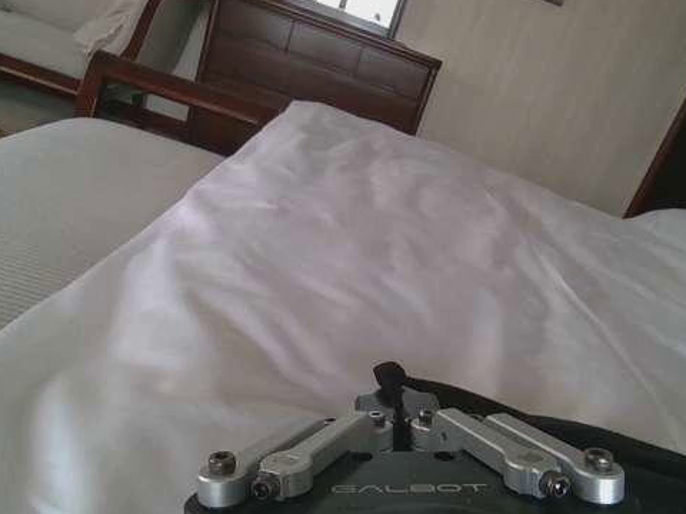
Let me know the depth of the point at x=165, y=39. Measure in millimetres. Looks like 2772 millimetres.
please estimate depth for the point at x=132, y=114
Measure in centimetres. Estimated at 310.6 centimetres.
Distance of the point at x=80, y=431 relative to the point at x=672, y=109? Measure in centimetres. Around 393.9 centimetres.
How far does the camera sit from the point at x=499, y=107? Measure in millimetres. The point at x=499, y=107 sits about 3391 millimetres away.
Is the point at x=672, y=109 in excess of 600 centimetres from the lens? no
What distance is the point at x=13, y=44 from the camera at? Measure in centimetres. It's about 255.6 centimetres away.
